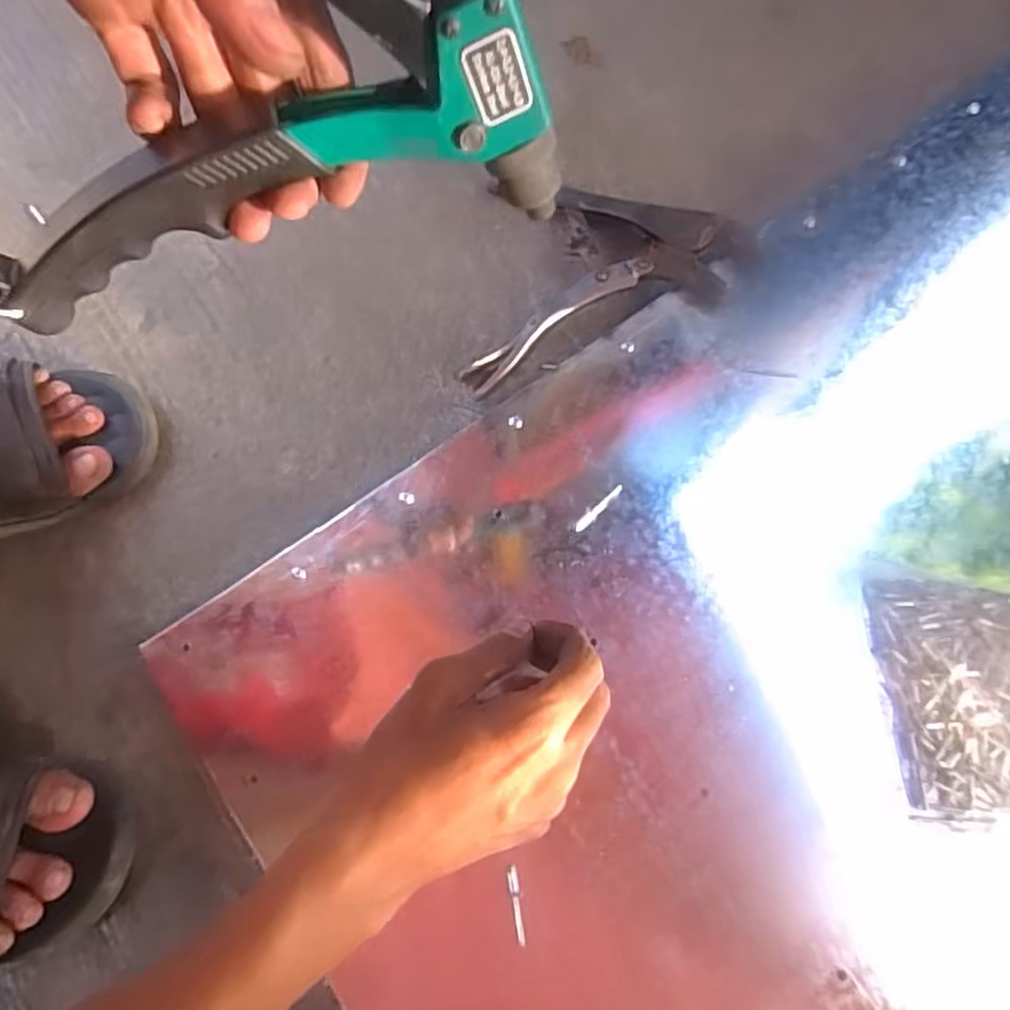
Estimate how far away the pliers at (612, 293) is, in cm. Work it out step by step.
Opposite edges: (459, 378), (745, 252)
Real size across the line of sight: about 22.3 cm
Size in pixels = sqrt((745 - 459)^2 + (378 - 252)^2) = 313 px
Focal length: about 710 px
Depth = focal length * real size / size in pixels = 710 * 22.3 / 313 = 50.6 cm
